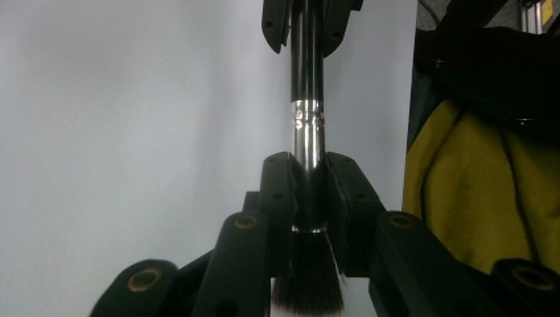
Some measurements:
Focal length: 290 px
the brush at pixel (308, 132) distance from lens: 10 cm
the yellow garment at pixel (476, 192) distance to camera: 22 cm
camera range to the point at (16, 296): 13 cm
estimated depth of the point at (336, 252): 8 cm
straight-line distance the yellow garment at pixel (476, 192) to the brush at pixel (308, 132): 19 cm
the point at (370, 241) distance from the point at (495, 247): 20 cm
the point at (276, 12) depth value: 11 cm
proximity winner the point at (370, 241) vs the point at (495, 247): the point at (370, 241)
